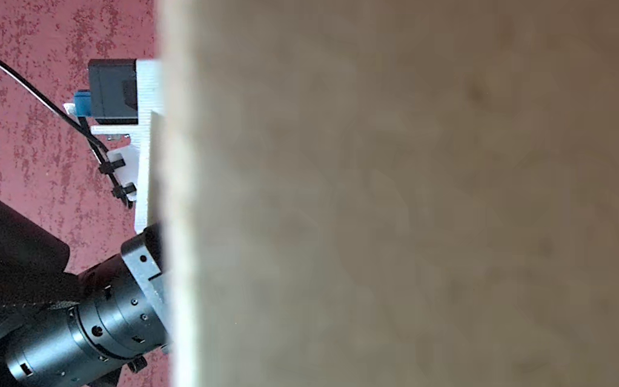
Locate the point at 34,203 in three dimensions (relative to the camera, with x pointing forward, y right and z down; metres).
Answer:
(0.709, -0.383, 0.010)

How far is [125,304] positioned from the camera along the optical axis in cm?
25.2

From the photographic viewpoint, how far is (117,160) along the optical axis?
0.27 metres

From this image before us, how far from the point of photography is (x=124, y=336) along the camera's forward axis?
256mm

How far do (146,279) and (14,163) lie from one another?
0.59m

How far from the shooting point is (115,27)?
0.70 meters

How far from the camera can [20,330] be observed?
26.9 centimetres

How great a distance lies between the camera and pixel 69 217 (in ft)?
2.36

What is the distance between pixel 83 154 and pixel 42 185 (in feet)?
0.21

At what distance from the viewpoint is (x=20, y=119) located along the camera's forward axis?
0.69 m

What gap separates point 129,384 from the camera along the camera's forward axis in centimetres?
76.5

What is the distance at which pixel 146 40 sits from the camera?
711 mm

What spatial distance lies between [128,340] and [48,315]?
0.04 m

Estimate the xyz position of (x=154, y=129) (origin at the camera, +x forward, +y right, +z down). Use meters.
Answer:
(0.234, -0.075, -0.032)

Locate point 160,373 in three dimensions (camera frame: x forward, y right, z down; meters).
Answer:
(0.772, -0.232, 0.278)
